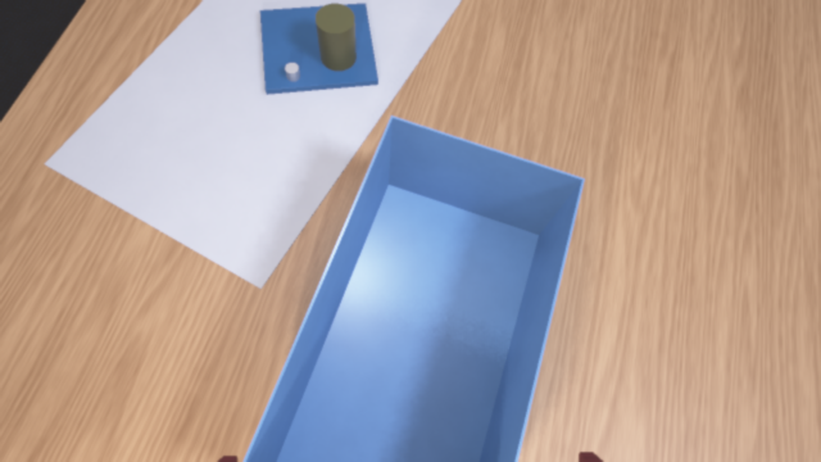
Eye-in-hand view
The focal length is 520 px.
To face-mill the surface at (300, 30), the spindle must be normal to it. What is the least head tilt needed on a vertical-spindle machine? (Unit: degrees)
0
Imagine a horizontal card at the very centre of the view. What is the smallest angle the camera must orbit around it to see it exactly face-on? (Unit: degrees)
23
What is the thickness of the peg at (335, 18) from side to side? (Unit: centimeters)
4.1
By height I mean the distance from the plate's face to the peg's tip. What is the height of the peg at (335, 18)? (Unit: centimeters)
5.8
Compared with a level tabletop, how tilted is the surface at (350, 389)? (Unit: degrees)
0
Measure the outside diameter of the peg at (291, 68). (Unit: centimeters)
1.4
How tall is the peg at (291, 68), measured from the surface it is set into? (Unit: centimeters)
1.4
